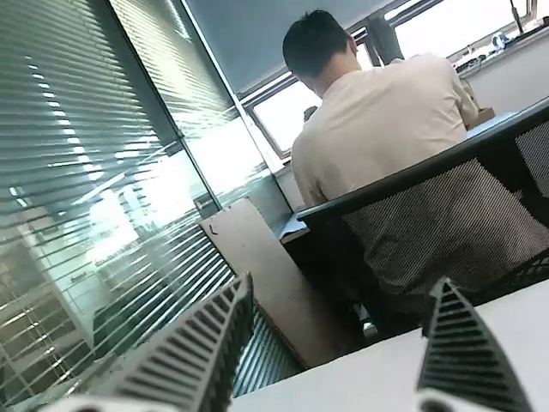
The point at x=482, y=207 has a depth from the camera of 661mm.
Measured point to point, the point at x=237, y=342 and the point at x=431, y=346 are 50mm apart.
From the lens, the point at x=423, y=396 is about 77mm away.
